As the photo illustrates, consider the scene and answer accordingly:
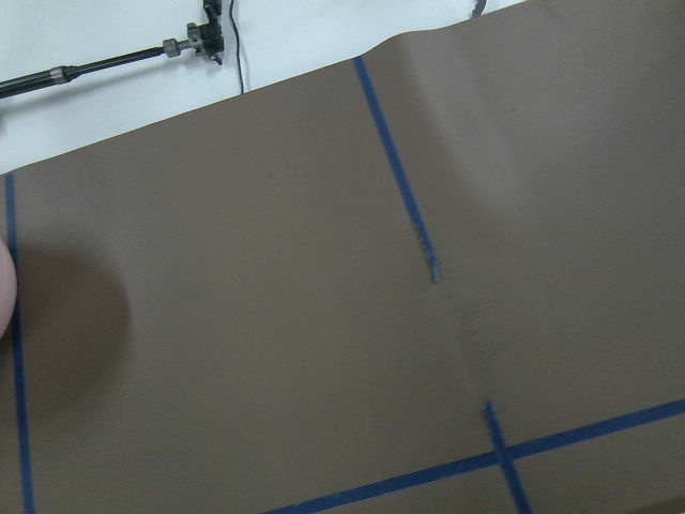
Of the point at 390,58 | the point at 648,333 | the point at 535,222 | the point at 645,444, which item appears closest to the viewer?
the point at 645,444

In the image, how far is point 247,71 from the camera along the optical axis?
1.818 feet

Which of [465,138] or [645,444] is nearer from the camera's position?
[645,444]

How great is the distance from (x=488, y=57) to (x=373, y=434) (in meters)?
0.376

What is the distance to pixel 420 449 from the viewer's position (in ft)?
1.270

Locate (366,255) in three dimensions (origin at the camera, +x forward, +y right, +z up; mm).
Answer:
(446, 21, 4)

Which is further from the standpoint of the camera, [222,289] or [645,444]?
[222,289]

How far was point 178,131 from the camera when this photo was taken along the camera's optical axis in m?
0.519

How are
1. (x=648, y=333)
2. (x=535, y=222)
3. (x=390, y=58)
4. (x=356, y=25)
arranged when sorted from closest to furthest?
1. (x=648, y=333)
2. (x=535, y=222)
3. (x=390, y=58)
4. (x=356, y=25)

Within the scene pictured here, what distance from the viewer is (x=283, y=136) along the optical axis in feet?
1.638

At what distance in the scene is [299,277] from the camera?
0.448 m

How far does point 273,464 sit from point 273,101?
348mm

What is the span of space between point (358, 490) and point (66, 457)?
0.251 metres

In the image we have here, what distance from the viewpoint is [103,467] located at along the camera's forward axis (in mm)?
417

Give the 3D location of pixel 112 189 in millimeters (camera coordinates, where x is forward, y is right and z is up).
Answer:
(507, -234, 72)

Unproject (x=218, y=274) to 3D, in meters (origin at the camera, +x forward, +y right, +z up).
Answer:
(0.460, -0.115, -0.014)

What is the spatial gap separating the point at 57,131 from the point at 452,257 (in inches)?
18.20

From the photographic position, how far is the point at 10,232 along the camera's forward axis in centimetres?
50.8

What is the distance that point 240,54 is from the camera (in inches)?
22.16

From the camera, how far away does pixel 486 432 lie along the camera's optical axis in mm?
385

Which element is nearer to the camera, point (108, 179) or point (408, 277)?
point (408, 277)

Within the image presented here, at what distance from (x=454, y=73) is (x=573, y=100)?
115 millimetres

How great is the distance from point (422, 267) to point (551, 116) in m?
0.192
